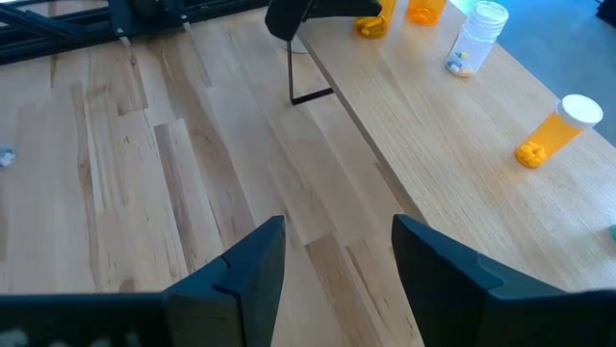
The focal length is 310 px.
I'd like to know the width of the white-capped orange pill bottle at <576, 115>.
0.9 inches
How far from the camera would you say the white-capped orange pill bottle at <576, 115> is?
8.3 inches
